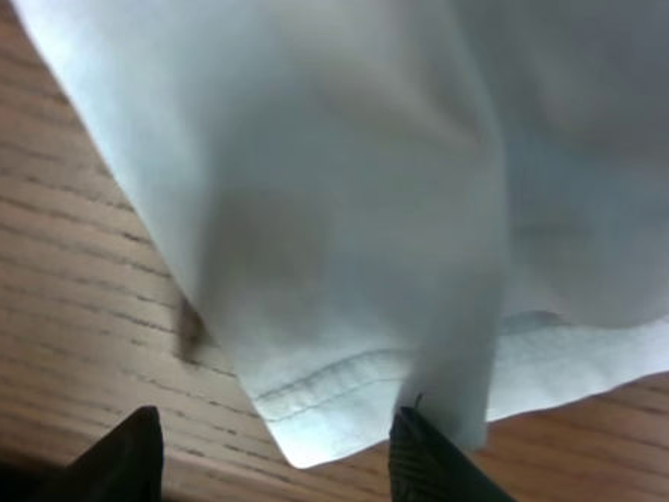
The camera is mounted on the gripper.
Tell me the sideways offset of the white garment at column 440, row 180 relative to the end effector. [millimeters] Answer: right 28
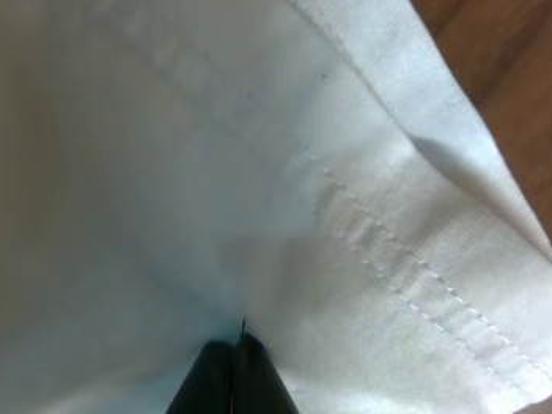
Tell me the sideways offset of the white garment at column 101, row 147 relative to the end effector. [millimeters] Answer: left 22
